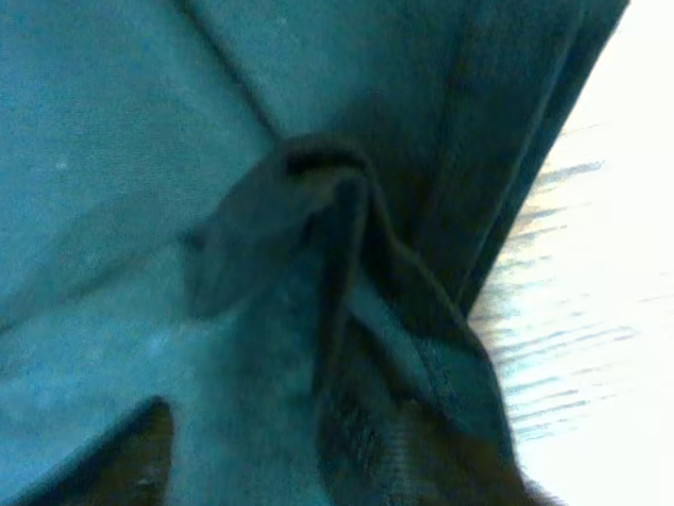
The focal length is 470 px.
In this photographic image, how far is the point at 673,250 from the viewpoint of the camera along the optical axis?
12.9cm

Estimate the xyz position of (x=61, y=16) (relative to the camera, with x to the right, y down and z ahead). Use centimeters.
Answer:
(-7.3, -6.3, 11.6)

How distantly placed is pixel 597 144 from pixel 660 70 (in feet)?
0.07

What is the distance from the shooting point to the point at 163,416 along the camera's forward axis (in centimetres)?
8.0

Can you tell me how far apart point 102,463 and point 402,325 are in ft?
0.27

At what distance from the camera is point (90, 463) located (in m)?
0.06

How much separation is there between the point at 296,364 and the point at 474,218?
0.06 metres

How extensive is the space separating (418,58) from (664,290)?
0.09 m

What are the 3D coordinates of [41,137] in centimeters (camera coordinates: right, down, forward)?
(-8.4, -3.3, 12.4)

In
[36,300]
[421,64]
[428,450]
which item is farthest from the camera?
[36,300]

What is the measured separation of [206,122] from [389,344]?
0.247ft

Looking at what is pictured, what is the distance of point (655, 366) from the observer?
138 mm

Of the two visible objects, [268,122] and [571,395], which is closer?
[268,122]

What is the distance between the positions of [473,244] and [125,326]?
0.10 m

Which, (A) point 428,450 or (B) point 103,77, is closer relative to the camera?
(A) point 428,450

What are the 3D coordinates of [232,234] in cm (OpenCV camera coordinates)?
(-2.7, -0.5, 11.8)

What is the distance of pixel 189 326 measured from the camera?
0.14 metres

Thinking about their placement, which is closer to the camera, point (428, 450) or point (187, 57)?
point (428, 450)

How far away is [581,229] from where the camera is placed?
0.422 feet

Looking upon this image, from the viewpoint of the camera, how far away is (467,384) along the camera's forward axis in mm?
126

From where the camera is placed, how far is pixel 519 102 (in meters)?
0.11

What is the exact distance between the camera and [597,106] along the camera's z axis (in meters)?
0.12

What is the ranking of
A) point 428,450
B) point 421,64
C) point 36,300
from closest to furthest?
point 428,450
point 421,64
point 36,300
